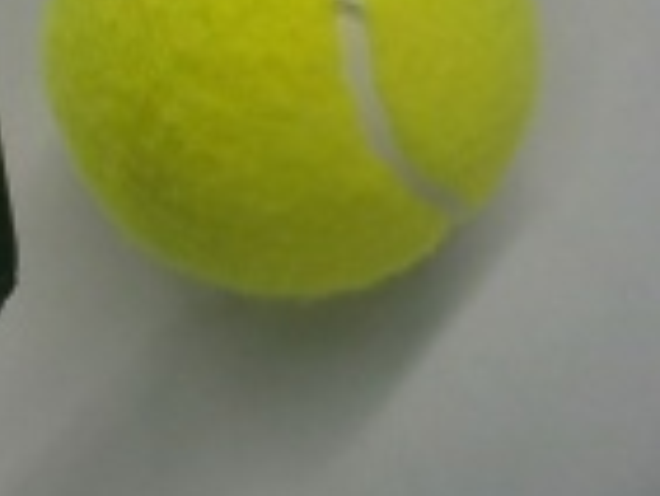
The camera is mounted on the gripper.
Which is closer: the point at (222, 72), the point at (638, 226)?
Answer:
point at (222, 72)
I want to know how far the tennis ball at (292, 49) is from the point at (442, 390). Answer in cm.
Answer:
7
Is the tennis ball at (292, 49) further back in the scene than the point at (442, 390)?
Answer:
No
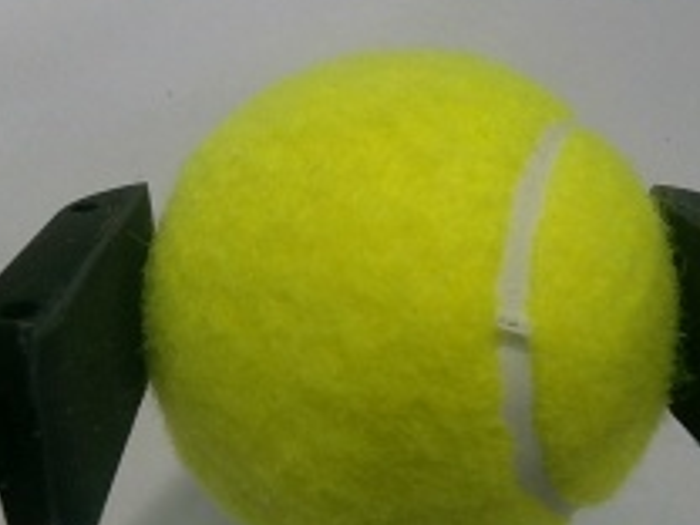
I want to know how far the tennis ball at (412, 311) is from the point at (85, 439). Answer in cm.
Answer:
4
